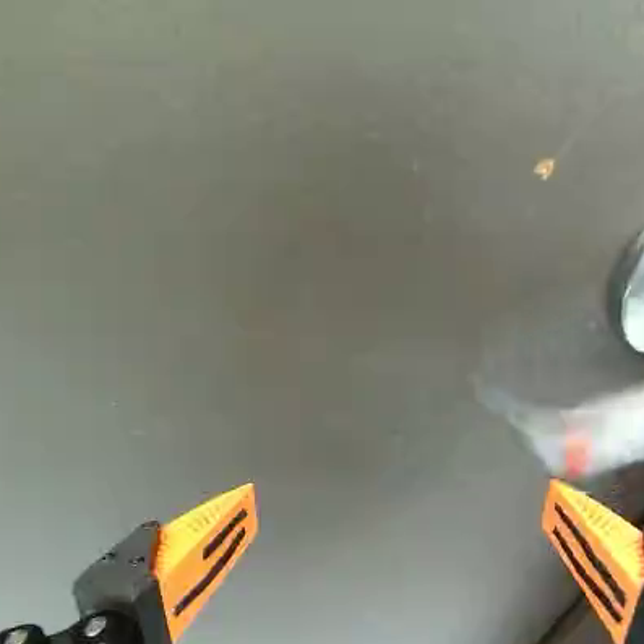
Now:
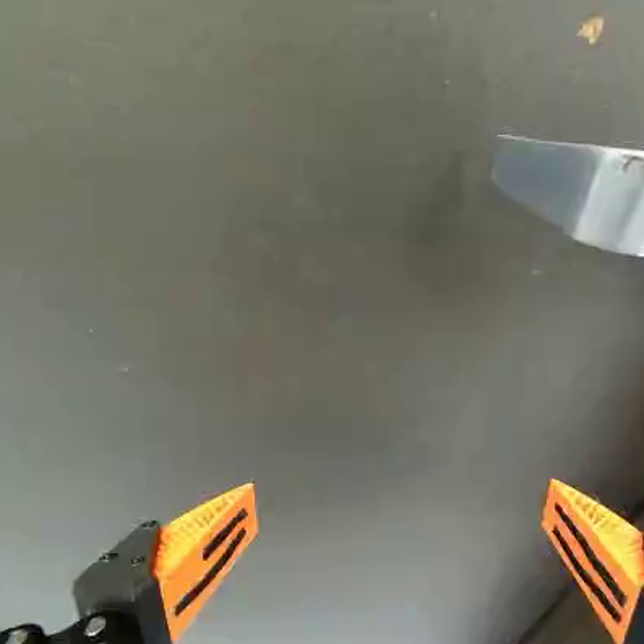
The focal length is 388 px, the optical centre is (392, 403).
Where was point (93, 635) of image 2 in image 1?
on the gripper
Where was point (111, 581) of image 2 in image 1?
on the gripper
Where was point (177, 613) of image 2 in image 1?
on the gripper
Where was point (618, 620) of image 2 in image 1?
on the gripper
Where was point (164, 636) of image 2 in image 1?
on the gripper
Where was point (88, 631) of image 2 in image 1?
on the gripper
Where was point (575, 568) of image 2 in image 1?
on the gripper
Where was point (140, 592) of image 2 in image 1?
on the gripper
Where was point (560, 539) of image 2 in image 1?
on the gripper
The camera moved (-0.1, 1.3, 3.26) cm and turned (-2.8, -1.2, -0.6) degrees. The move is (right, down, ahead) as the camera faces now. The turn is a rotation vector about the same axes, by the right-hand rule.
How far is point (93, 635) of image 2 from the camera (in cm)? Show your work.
Same point in image 1: it moves with the camera, so can't triangulate
Depth by eye ≈ 9.9 cm
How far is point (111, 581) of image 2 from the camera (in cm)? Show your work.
Same point in image 1: it moves with the camera, so can't triangulate
Depth by eye ≈ 10.6 cm
